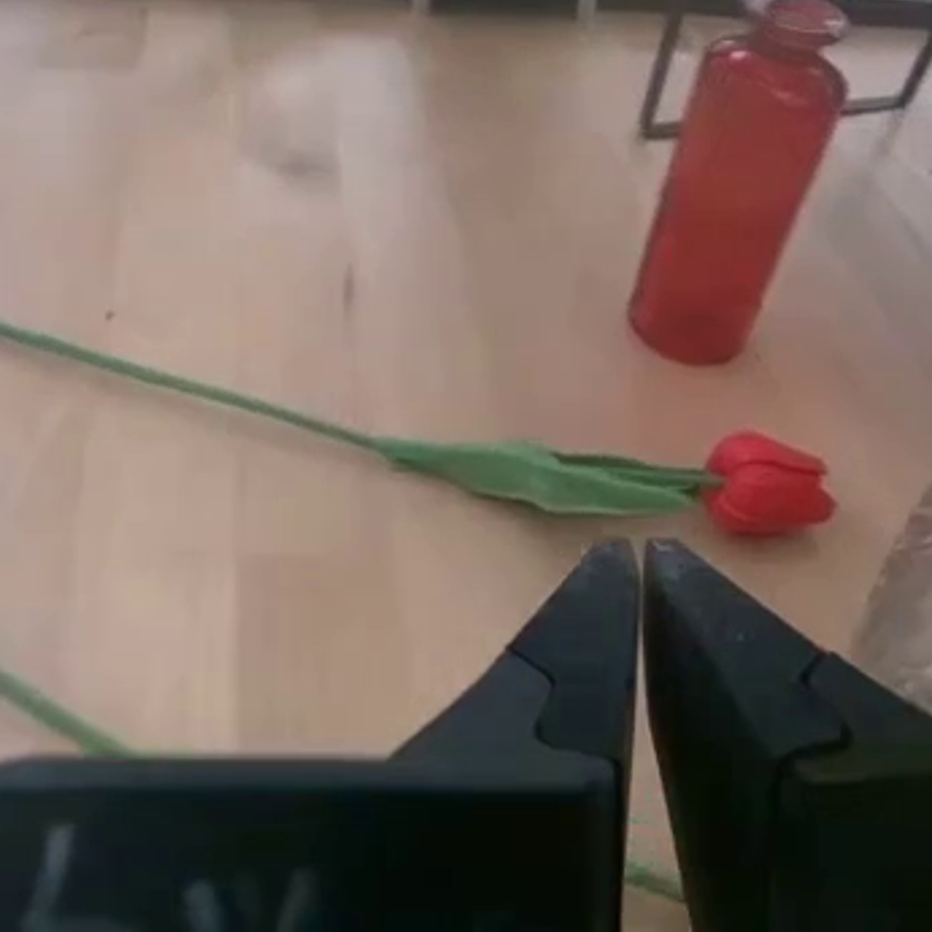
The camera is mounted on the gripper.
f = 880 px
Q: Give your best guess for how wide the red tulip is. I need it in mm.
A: About 36 millimeters
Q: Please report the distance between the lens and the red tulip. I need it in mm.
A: About 289 millimeters
